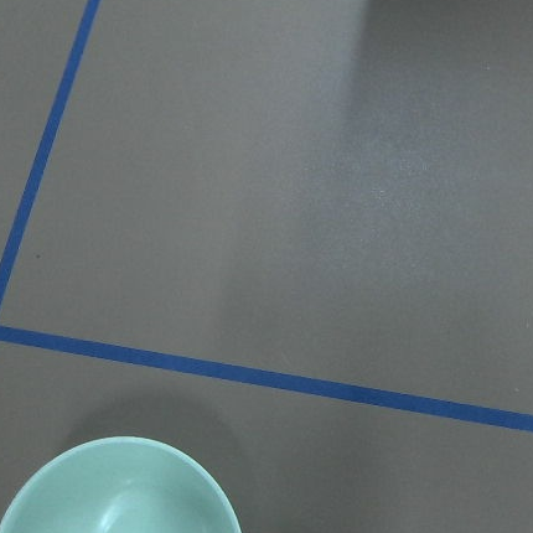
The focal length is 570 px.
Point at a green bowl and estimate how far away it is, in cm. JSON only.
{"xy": [123, 511], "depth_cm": 34.8}
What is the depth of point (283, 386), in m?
0.367
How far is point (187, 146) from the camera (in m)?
0.411
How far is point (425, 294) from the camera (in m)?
0.376
